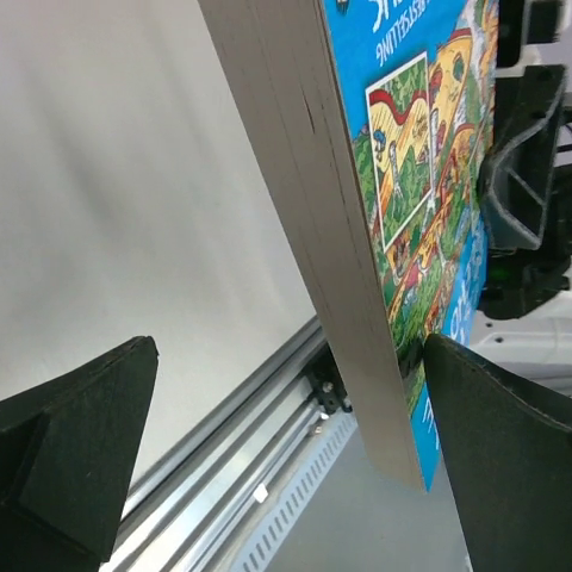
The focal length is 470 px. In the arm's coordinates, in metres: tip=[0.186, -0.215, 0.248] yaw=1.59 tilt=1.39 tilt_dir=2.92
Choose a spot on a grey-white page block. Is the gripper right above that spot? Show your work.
Grey-white page block: at (303, 179)
Going straight down, the gripper lands at: (287, 346)
Gap right in the image ~ -0.049 m, after correcting for the viewing angle (in raw pixels, the point is right of the landing spot)
Gap up in the image ~ 0.018 m
Image right, in the arm's axes = (cos(yaw), sin(yaw)) = (cos(1.59), sin(1.59)) = (-0.019, 1.000)
Image up, in the arm's axes = (-sin(yaw), cos(yaw)) = (-1.000, -0.019)
Move = gap right * image right + gap up * image up = -0.049 * (-0.019, 1.000) + 0.018 * (-1.000, -0.019) = (-0.017, -0.049) m
Goal = tip + move = (0.186, -0.215) + (-0.017, -0.049) = (0.169, -0.264) m
Length of the move = sqrt((-0.017)**2 + (-0.049)**2) = 0.052 m
Lined up (within 0.02 m)? 0.052 >= 0.02, so no
